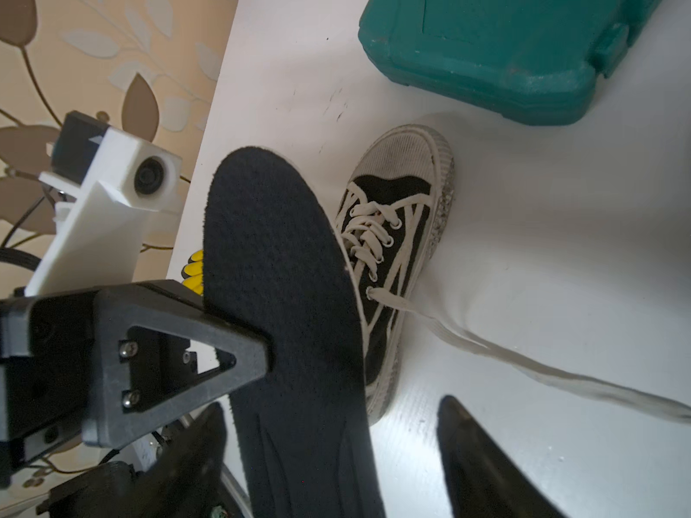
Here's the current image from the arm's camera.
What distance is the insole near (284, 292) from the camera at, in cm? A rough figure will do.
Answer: 13 centimetres
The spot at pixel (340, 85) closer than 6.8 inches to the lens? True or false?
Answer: false
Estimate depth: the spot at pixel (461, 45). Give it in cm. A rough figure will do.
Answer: 21 centimetres
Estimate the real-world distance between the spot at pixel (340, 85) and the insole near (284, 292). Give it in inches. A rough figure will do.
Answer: 11 inches
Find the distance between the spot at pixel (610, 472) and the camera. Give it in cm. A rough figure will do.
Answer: 19 centimetres
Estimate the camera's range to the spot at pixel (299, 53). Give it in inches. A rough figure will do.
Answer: 15 inches
